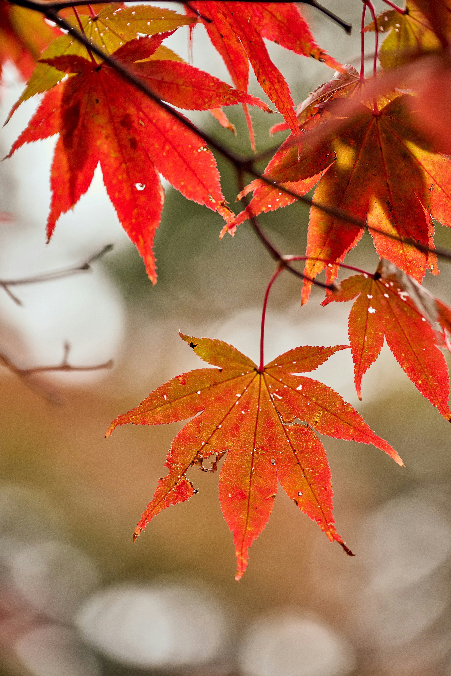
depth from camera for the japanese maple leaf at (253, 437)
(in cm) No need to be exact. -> 13 centimeters
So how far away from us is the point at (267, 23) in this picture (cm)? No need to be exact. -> 10 centimeters
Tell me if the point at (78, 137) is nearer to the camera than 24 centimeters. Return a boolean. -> True
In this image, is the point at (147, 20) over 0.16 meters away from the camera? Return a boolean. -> False
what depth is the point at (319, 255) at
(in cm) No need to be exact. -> 12 centimeters
